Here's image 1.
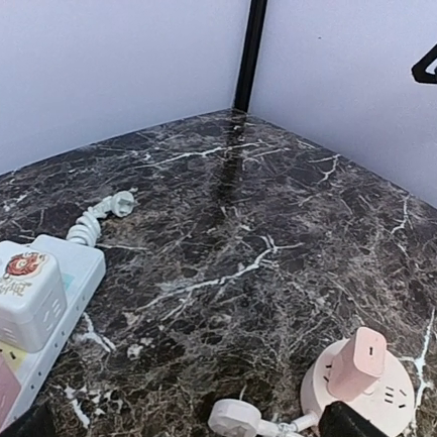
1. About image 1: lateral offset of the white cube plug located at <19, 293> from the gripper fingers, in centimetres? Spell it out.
eleven centimetres to the left
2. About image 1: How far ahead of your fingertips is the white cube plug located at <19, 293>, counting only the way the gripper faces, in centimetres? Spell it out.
eleven centimetres
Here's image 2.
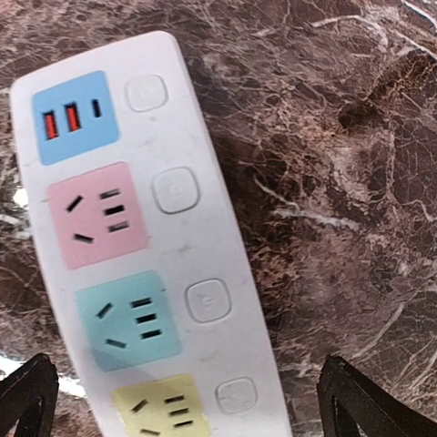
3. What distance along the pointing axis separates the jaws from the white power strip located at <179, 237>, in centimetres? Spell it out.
four centimetres
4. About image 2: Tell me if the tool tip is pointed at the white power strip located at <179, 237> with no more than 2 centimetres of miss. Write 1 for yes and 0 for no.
0
